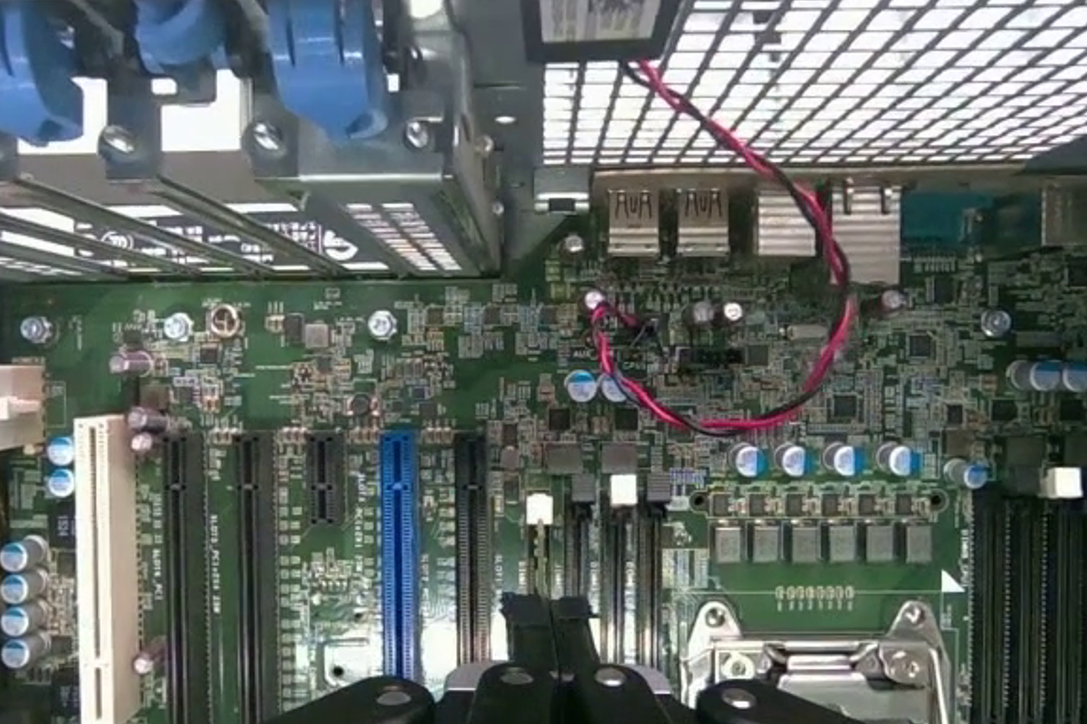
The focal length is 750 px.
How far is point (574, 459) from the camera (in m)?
0.20
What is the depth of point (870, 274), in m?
0.18
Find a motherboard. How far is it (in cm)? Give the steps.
Location: (370, 460)
Edges: (130, 515), (1062, 473)
Apparent size = sqrt((1062 - 130)^2 + (515 - 473)^2) = 933 px
Physical size ≈ 25.3 cm
Distance = focal length * physical size / apparent size = 750 * 25.3 / 933 = 20.3 cm
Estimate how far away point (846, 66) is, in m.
0.11
